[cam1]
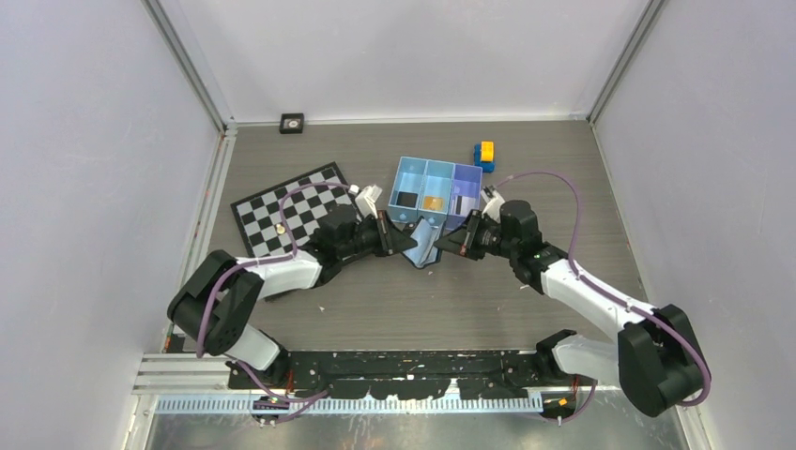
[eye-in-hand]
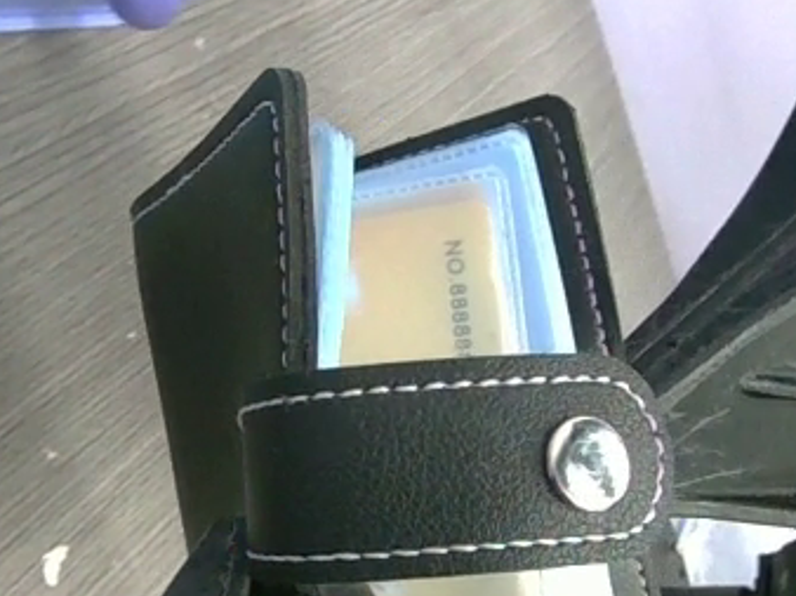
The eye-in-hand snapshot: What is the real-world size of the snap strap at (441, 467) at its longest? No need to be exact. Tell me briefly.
Roughly 0.04 m.
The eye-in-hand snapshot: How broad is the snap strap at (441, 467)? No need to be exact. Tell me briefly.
Something like 0.02 m.
